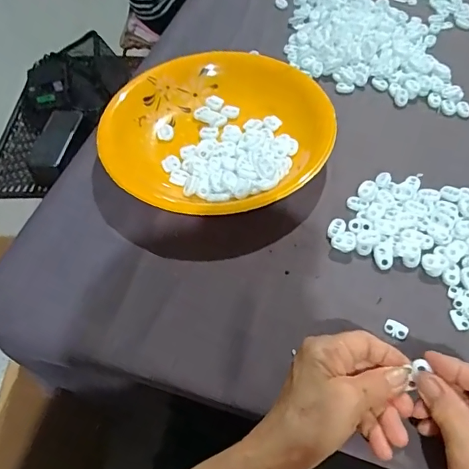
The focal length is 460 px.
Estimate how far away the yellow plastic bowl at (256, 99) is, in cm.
49.5
